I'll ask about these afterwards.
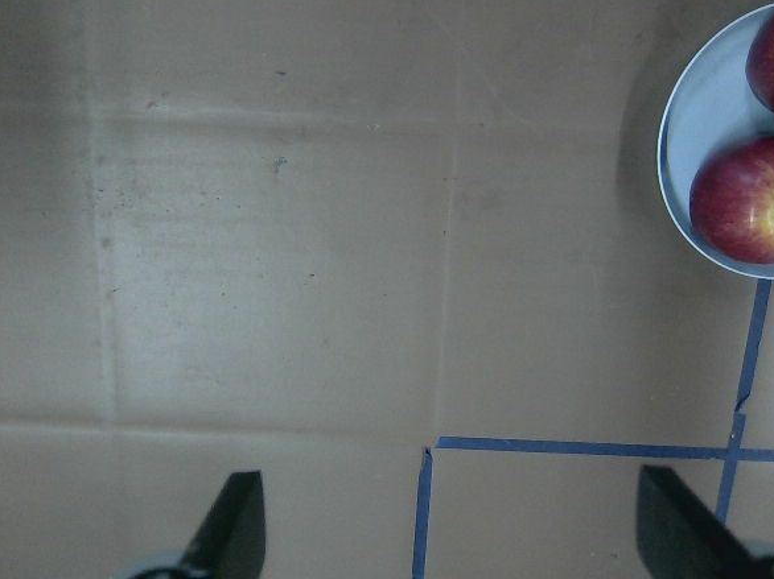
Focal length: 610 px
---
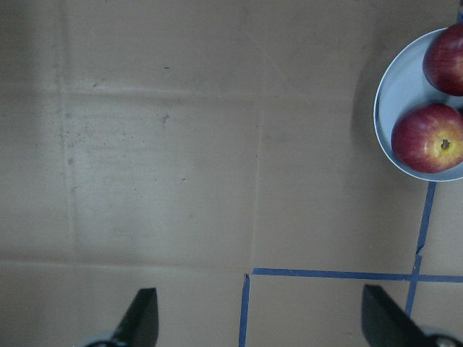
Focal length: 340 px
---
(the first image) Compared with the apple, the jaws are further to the left in the image.
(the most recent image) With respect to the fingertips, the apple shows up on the right side of the frame.
